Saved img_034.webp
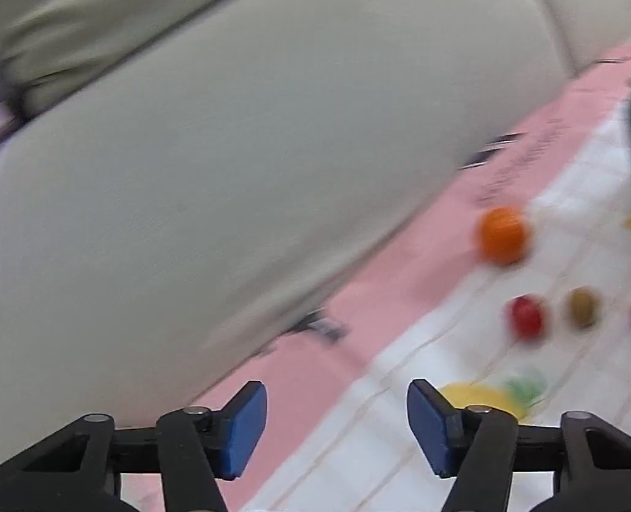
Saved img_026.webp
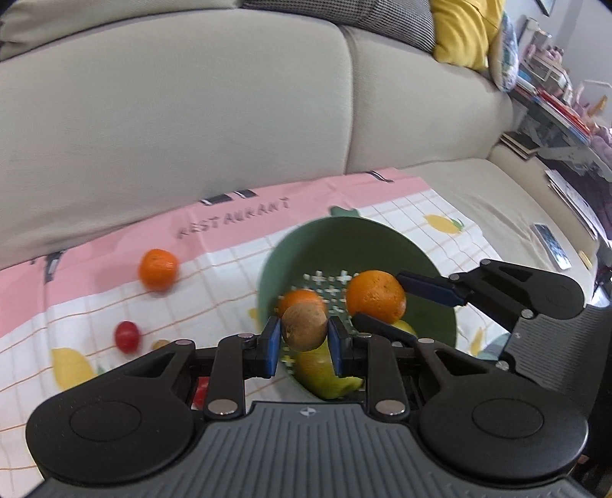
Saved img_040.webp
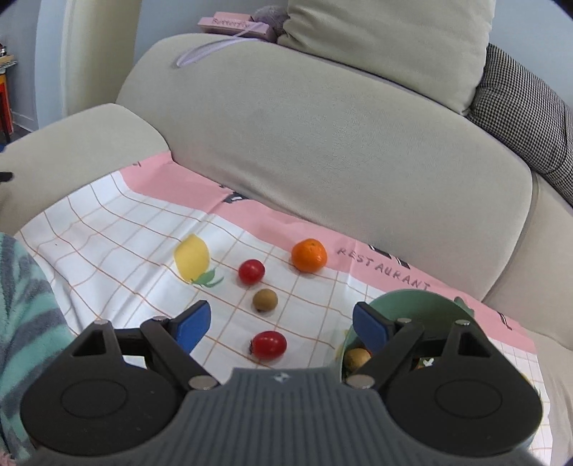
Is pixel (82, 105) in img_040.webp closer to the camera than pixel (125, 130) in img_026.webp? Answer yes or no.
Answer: No
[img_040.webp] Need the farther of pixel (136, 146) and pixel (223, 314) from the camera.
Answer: pixel (136, 146)
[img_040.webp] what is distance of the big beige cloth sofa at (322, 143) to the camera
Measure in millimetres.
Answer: 439
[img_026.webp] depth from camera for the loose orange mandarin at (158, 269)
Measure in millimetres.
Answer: 269
